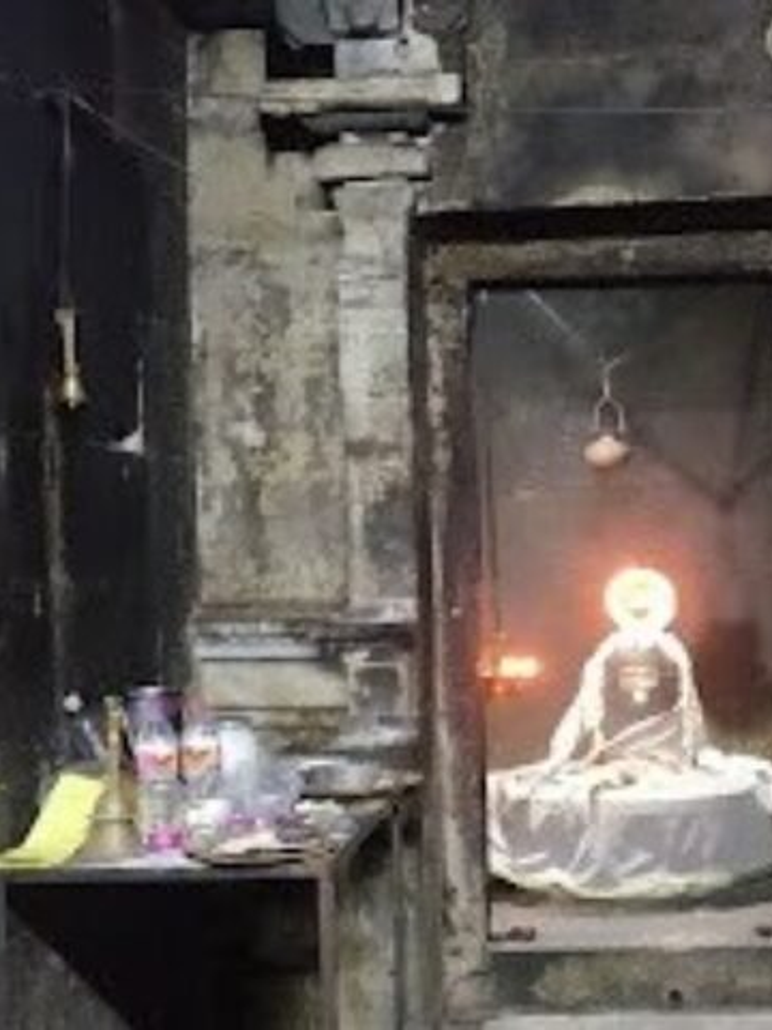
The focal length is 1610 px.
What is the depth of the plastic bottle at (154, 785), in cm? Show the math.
Endpoints: (153, 700), (159, 852)
True size ~ 38.5 cm
Size in pixels = sqrt((159 - 153)**2 + (852 - 700)**2) = 152 px
Distance from the camera = focal length * true size / size in pixels = 1610 * 38.5 / 152 = 407.8 cm
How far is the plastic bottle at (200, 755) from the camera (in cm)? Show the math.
Endpoints: (196, 699), (196, 799)
True size ~ 26.0 cm
Size in pixels = 799 - 699 = 100 px
Distance from the camera = focal length * true size / size in pixels = 1610 * 26.0 / 100 = 418.6 cm
